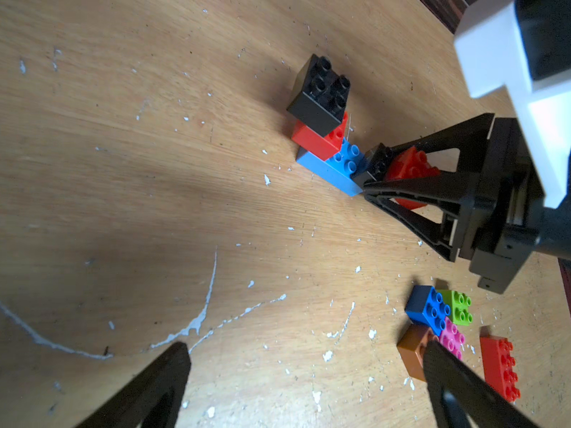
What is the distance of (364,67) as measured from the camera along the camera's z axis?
279 millimetres

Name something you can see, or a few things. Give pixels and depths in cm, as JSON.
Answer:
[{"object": "red brick", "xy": [409, 168], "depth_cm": 17.0}, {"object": "small black brick", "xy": [378, 163], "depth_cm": 18.8}]

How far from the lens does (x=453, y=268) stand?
293mm

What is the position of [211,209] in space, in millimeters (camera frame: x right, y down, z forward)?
(-47, -2, 160)

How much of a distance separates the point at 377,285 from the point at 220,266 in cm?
14.8

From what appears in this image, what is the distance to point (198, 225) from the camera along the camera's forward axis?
0.154 metres

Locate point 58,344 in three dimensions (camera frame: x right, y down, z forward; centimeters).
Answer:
(-10.2, 5.5, 11.4)

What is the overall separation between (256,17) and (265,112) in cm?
8.4

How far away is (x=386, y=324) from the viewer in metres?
0.217

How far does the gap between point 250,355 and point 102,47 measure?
0.639 ft

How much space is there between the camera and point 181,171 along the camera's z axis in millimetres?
156

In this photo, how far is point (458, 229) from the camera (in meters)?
0.142

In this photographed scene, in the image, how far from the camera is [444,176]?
0.143m

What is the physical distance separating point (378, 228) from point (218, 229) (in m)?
0.158

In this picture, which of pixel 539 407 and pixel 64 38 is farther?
pixel 539 407

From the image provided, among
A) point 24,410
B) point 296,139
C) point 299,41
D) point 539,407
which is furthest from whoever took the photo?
point 539,407

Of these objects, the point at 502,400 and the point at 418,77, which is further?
the point at 418,77

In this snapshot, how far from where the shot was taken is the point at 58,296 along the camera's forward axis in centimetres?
11.8
